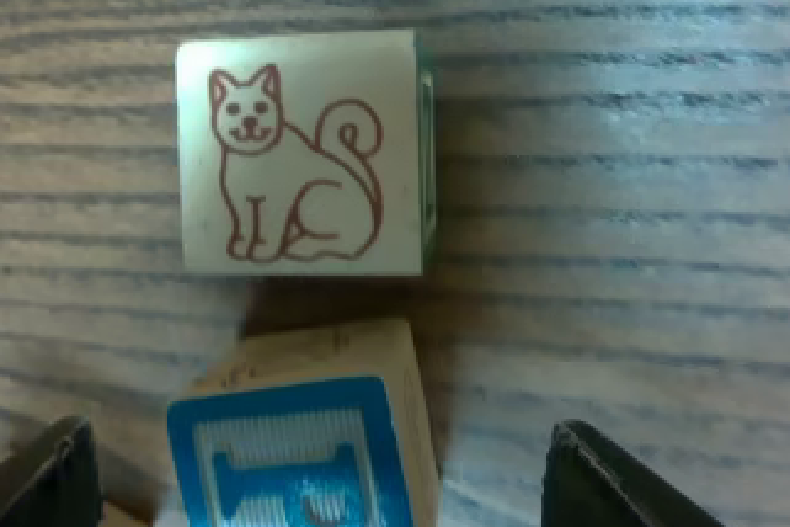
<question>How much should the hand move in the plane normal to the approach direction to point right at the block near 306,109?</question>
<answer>You'd move 0.1 centimetres left and 3.7 centimetres up.</answer>
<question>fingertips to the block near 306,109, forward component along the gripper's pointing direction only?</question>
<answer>Something like 2.1 centimetres.</answer>
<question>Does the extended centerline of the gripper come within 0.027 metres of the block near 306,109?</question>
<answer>No</answer>
